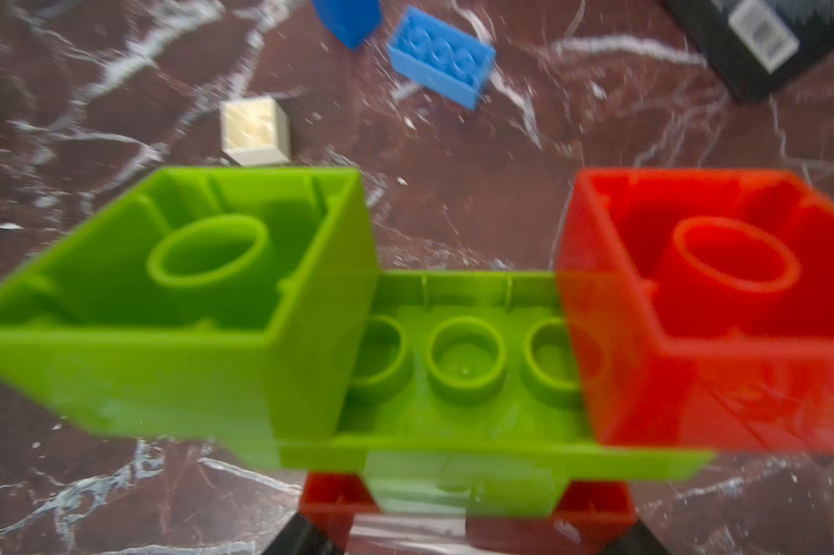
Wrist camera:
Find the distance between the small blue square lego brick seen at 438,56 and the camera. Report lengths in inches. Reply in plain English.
That's 9 inches.

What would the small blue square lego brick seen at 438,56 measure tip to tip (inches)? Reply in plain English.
3 inches end to end.

